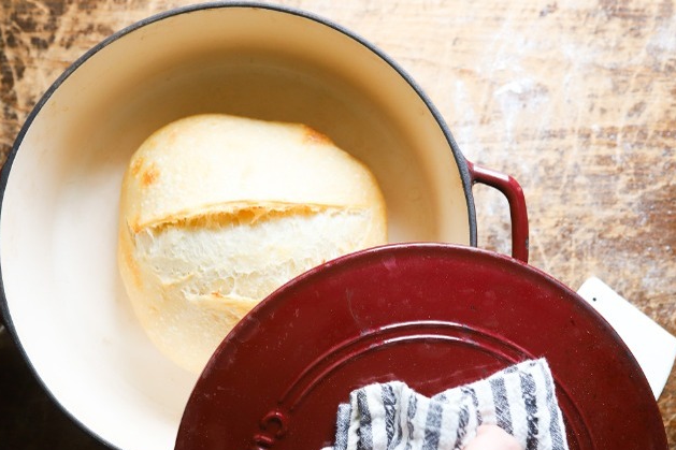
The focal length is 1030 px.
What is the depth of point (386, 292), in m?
0.54
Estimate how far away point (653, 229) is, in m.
0.70
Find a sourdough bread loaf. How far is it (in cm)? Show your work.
Location: (232, 222)
Endpoints: (125, 285), (350, 156)
Span in pixels = sqrt((350 - 125)**2 + (285 - 156)**2) = 259 px
Actual span ~ 16.3 cm
Depth = focal length * actual span / span in pixels = 1030 * 16.3 / 259 = 64.8 cm
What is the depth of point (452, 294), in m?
0.54
